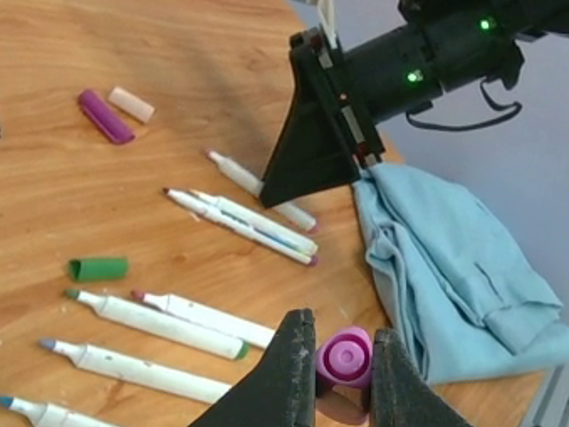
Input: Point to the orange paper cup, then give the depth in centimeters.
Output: This image doesn't seem to have an orange paper cup in it.
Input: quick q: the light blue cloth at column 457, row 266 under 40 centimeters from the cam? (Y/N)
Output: N.
